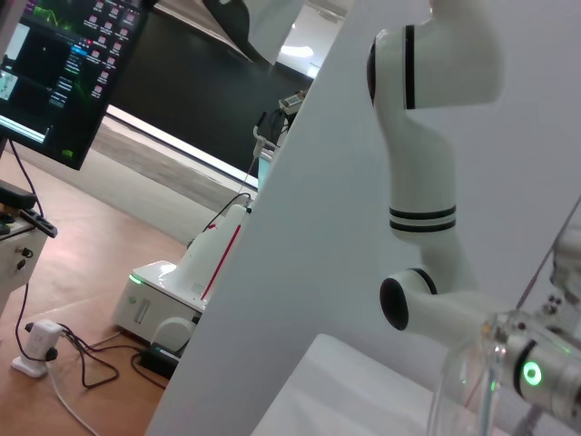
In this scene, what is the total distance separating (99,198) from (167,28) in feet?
6.206

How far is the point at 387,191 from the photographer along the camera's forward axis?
0.735 m

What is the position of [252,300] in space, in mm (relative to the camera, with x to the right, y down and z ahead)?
(-62, 114, 783)

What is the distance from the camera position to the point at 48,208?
250.3 cm

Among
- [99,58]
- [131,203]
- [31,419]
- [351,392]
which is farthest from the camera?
[131,203]

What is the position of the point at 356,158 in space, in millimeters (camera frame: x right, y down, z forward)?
(81, -83, 740)

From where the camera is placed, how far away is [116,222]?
9.077ft

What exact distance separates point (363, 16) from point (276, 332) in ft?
1.461

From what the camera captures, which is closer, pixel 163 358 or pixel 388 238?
pixel 388 238

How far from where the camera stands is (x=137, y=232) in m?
2.765

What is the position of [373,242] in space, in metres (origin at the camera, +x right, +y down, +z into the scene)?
(0.105, 0.031, 0.743)

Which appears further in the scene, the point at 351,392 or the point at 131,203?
the point at 131,203

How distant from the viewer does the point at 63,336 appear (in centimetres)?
162.8

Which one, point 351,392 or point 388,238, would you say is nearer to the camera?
point 351,392

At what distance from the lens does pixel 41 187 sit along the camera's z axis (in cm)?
270.3

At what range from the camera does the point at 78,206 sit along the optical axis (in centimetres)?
270.3

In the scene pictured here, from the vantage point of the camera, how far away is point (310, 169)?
29.67 inches

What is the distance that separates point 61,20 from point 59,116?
177 mm

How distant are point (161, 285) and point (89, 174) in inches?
61.93

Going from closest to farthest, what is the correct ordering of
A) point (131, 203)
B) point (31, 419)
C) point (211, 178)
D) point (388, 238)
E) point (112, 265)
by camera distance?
point (388, 238) < point (31, 419) < point (112, 265) < point (131, 203) < point (211, 178)

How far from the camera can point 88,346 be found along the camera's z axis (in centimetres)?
164.5

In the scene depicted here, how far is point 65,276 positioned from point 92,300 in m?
0.152

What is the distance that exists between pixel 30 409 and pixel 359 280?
98.7 cm
